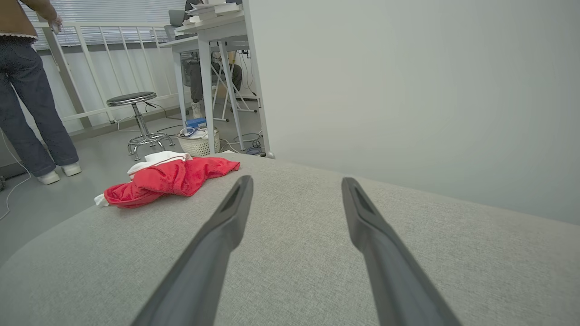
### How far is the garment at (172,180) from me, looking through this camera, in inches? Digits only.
15.3

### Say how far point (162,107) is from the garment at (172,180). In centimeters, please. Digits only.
303.2

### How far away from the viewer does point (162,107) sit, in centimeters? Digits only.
292.3

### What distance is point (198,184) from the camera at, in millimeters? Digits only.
436

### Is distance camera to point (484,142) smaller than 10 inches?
no

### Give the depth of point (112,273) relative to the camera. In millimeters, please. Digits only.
279

